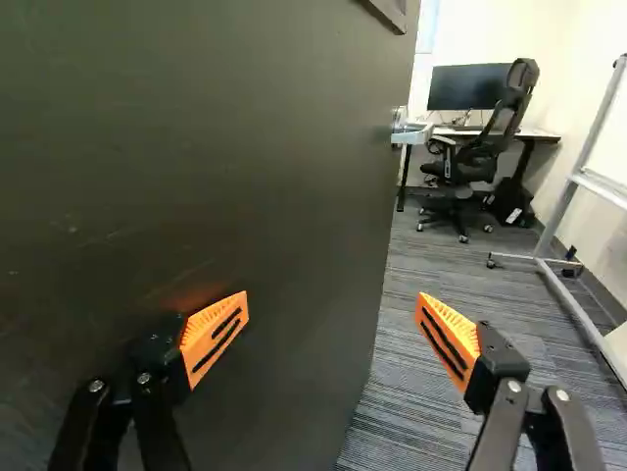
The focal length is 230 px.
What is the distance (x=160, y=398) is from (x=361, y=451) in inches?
39.94

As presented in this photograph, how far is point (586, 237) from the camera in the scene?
4.990 feet

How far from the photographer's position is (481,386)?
109 mm

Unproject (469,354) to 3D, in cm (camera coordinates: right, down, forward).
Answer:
(7.4, 5.4, 11.5)

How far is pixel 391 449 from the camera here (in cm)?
82.6

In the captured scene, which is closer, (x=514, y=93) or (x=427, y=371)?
(x=427, y=371)

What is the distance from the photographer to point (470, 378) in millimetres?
115

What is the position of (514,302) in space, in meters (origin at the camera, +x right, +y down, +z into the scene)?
(1.158, 0.342, 1.385)

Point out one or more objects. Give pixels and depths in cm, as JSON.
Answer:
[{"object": "carpet", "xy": [403, 392], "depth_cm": 98.7}]

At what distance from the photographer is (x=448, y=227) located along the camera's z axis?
2.205 meters

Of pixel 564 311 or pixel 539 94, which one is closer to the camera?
pixel 564 311

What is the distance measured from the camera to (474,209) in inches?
99.55

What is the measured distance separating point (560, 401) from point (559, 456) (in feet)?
0.073

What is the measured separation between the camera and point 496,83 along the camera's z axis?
6.692 feet

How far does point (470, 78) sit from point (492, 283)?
1.848m

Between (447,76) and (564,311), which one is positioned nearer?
(564,311)

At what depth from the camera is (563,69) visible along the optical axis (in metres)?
1.939

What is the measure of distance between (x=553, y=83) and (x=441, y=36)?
1119 mm
